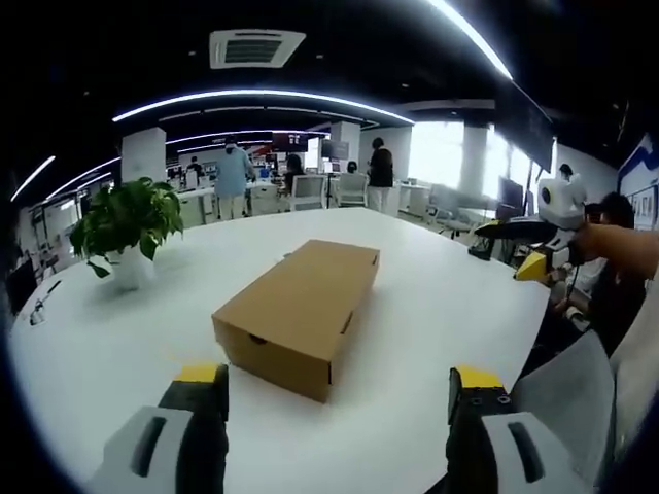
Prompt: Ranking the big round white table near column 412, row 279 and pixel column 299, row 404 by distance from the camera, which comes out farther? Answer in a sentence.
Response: When the big round white table near column 412, row 279 and pixel column 299, row 404 are compared by camera distance, the farther is the big round white table near column 412, row 279.

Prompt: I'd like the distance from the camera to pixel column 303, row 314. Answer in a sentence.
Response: From the viewpoint of this photo, pixel column 303, row 314 is 245 mm away.

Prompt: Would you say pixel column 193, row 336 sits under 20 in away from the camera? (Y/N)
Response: Y

